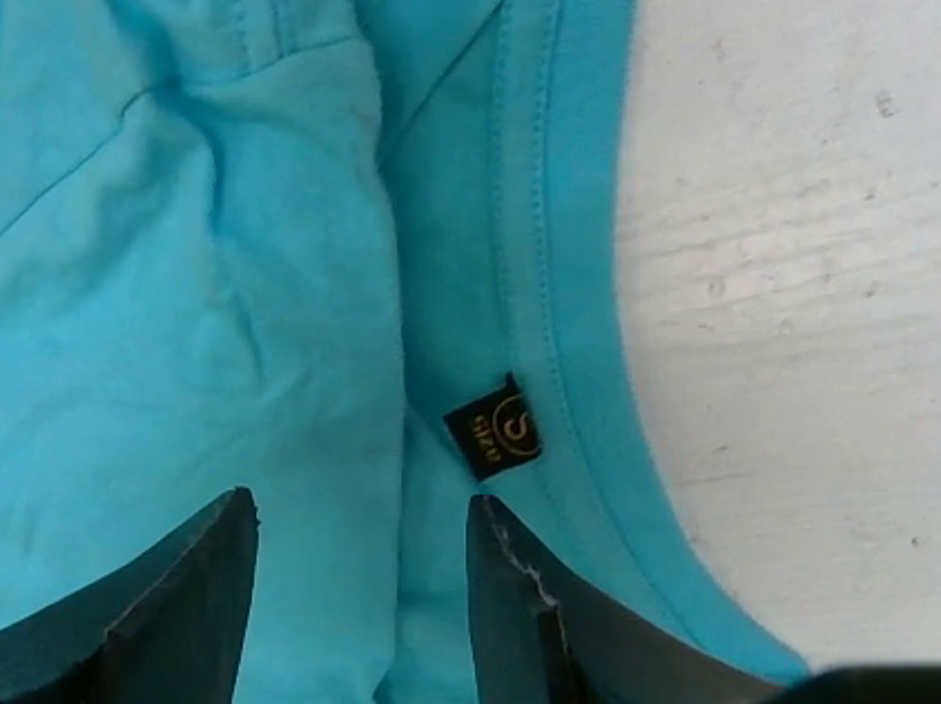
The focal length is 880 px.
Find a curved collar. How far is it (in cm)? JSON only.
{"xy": [574, 270], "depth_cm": 16.8}
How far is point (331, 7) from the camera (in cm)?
13.5
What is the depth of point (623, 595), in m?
0.194
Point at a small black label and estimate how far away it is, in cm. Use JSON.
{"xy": [496, 426], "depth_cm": 17.8}
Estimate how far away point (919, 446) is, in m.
0.170
